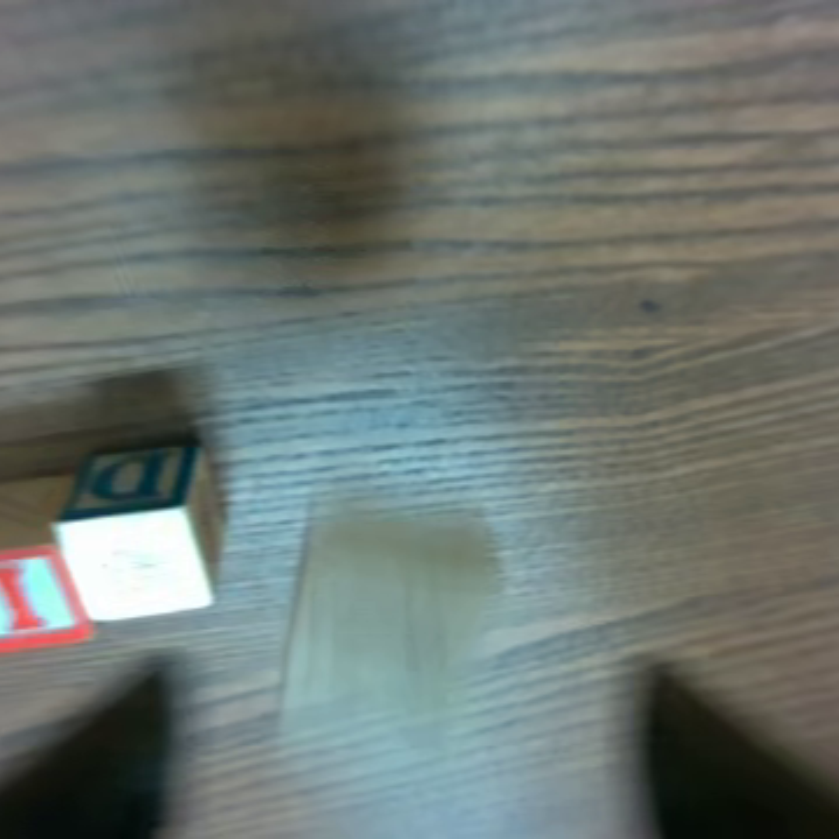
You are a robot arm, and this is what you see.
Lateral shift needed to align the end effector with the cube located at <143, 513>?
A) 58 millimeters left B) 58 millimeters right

A

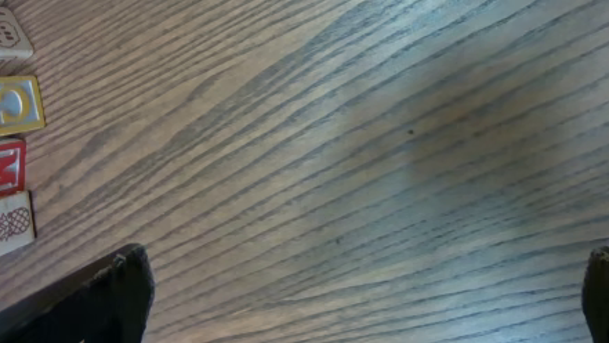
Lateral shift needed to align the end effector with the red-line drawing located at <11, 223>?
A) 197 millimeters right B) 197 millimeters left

B

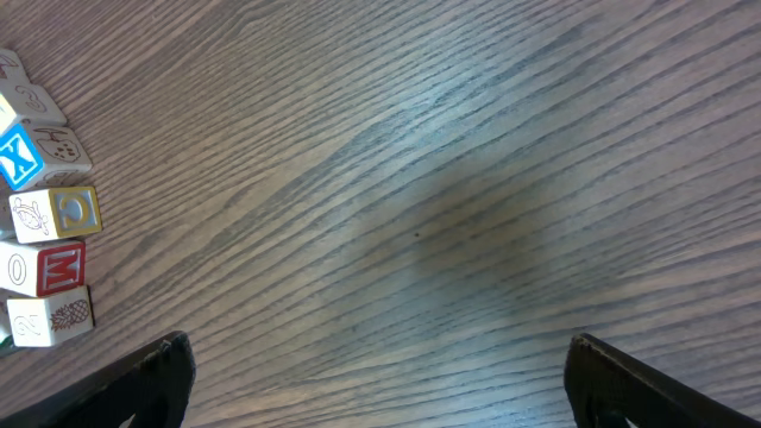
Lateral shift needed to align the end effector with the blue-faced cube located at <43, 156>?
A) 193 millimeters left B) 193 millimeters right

A

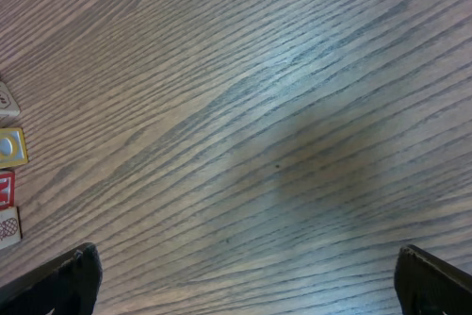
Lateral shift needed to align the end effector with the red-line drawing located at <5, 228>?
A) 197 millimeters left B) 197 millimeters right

A

